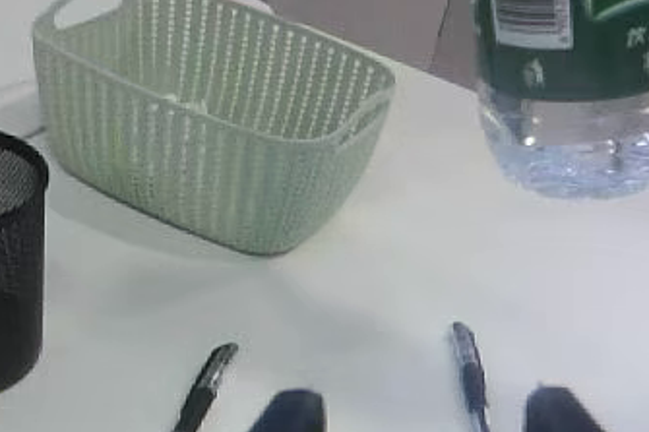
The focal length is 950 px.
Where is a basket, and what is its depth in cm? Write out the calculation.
Pixel: (185, 132)
Edge pixels: (33, 43), (359, 175)
Size in the image = √((359 − 33)² + (175 − 43)²) = 352 px
Real size ≈ 20.8 cm
Depth = focal length × real size ÷ size in the image = 950 × 20.8 ÷ 352 = 56.1 cm
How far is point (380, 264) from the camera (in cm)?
60.5
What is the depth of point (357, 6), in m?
1.991
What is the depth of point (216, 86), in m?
0.692
